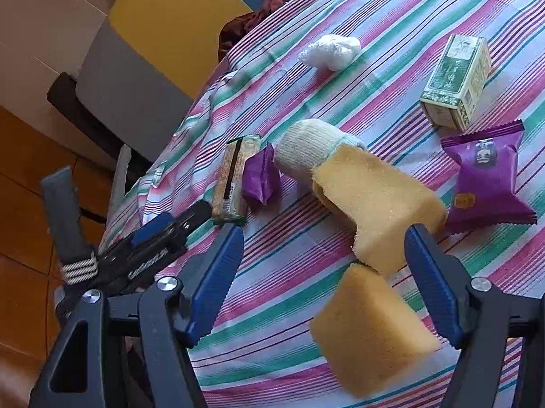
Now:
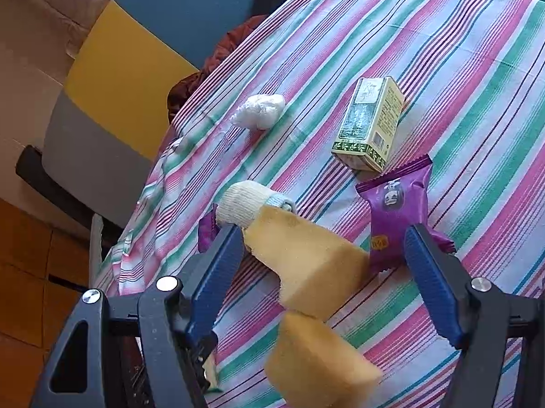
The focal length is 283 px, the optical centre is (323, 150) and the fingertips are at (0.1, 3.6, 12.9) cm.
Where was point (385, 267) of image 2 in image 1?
[458, 230]
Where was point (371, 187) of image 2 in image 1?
[459, 143]
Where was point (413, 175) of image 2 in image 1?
[504, 138]
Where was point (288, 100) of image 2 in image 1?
[363, 45]
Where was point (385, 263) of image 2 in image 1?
[460, 224]
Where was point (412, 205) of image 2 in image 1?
[505, 167]
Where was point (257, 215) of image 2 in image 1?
[331, 154]
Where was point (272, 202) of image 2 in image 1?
[347, 142]
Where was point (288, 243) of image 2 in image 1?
[368, 186]
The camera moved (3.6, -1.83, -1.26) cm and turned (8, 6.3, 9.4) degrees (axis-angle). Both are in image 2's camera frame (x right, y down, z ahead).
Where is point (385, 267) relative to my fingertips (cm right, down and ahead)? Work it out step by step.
Match in image 1: (458, 230)
Lens distortion: too large to triangulate
Estimated depth ≈ 16.3 cm
Right of the camera ≈ 3.9 cm
Down from the camera ≈ 7.3 cm
From the fingertips = (right, down, depth) - fingertips = (3.9, 7.3, 16.3) - (0.1, 3.6, 12.9) = (3.8, 3.7, 3.4) cm
Between the fingers? no
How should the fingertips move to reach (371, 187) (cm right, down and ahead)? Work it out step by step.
Match in image 1: (459, 143)
Lens distortion: too large to triangulate
Estimated depth ≈ 18.3 cm
Right of the camera = (x - centre x) · depth / focal length = (371 - 323) · 18.3 / 283 = 3.1 cm
Down from the camera = (y - centre y) · depth / focal length = (187 - 150) · 18.3 / 283 = 2.4 cm
From the fingertips = (right, down, depth) - fingertips = (3.1, 2.4, 18.3) - (0.1, 3.6, 12.9) = (3.0, -1.2, 5.4) cm
Between the fingers? no
